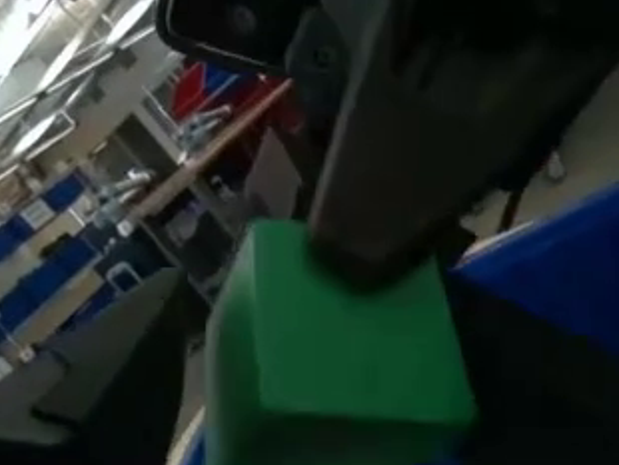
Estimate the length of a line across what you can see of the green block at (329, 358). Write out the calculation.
Actual size ≈ 3.8 cm
Edge pixels: (208, 356), (461, 362)
Size in the image = sqrt((461 - 208)^2 + (362 - 356)^2) = 253 px
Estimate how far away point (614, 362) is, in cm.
7.2
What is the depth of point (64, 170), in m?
5.218
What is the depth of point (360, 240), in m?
0.097
